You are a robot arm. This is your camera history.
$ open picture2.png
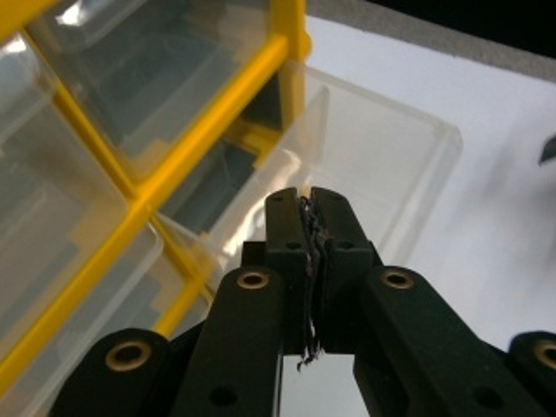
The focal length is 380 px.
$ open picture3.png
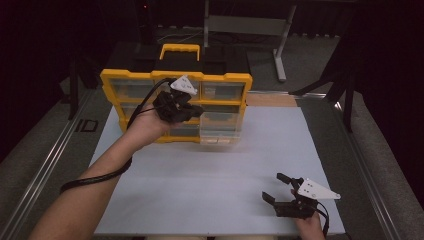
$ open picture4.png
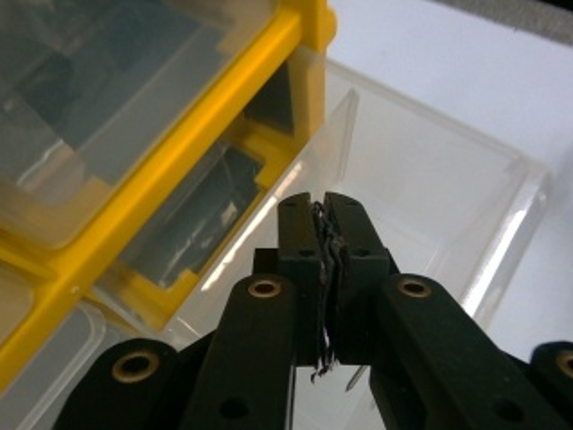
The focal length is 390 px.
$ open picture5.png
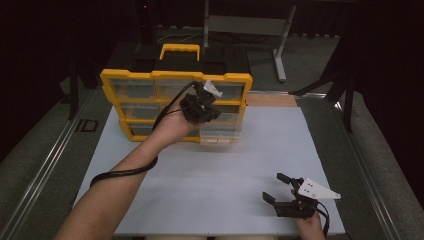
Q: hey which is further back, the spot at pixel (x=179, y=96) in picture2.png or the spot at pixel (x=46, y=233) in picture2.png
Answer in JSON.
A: {"result": "spot at pixel (x=179, y=96) in picture2.png"}
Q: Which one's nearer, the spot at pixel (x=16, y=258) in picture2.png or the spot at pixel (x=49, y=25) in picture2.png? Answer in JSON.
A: {"result": "spot at pixel (x=49, y=25) in picture2.png"}
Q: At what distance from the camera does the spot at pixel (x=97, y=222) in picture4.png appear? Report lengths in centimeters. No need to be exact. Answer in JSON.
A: {"result_cm": 11}
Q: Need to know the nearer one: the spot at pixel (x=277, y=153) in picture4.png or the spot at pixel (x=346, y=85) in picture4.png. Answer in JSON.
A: {"result": "spot at pixel (x=346, y=85) in picture4.png"}
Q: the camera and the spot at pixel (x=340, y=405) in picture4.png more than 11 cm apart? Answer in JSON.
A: {"result": true}
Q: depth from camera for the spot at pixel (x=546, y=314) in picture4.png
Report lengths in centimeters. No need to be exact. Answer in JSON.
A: {"result_cm": 30}
